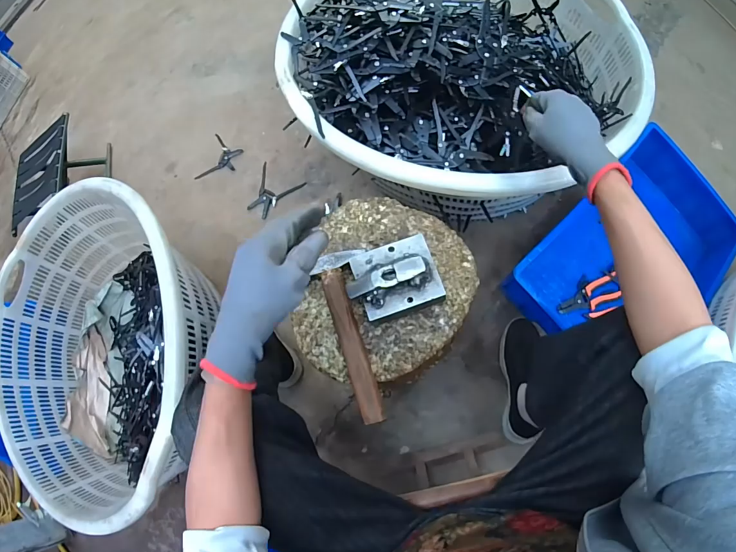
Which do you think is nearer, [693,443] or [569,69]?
[693,443]

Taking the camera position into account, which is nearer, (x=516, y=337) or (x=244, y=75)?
(x=516, y=337)

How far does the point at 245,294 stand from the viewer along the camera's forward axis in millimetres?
305

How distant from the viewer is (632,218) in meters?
0.29

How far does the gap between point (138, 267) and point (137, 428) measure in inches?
15.61

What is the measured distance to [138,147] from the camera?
43.22 inches

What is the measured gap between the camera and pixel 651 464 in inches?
8.43

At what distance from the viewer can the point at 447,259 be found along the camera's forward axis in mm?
492

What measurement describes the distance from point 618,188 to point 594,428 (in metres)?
0.25

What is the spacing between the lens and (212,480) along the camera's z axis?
0.29 meters

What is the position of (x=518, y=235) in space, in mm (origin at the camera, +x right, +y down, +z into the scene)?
(320, -89, 806)

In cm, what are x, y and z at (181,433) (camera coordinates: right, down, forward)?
(-18.7, 15.1, 33.9)

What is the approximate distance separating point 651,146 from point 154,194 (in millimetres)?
1285

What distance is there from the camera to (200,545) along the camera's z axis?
0.26m

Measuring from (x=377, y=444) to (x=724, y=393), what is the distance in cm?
67.2

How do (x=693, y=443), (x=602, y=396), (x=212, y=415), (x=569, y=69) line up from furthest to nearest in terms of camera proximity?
(x=569, y=69) → (x=602, y=396) → (x=212, y=415) → (x=693, y=443)

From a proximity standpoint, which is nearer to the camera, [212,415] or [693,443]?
[693,443]

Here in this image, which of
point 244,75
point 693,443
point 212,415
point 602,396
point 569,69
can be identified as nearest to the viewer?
point 693,443

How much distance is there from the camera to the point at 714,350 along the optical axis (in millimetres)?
219

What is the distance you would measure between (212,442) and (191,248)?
74.6cm

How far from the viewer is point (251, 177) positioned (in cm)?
95.4

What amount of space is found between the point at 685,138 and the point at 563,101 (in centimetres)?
85.3

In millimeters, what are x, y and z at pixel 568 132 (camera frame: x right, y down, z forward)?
(188, -140, 328)
